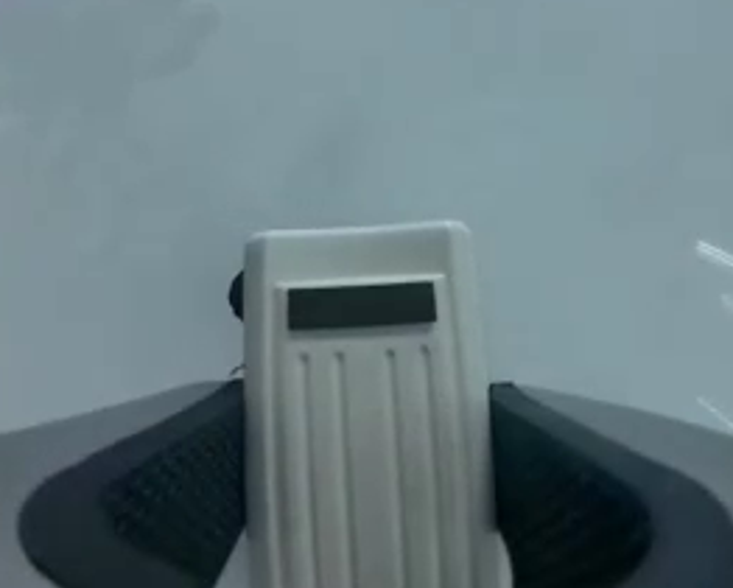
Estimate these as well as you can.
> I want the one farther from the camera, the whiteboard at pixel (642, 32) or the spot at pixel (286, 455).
whiteboard at pixel (642, 32)
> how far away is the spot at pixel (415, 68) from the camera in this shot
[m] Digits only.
0.133
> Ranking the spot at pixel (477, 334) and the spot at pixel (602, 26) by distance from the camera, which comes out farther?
spot at pixel (602, 26)
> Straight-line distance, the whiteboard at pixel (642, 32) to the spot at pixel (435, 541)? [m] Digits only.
0.165
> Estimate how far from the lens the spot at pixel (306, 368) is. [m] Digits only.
0.091
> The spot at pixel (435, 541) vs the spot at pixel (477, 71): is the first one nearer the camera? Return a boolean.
true
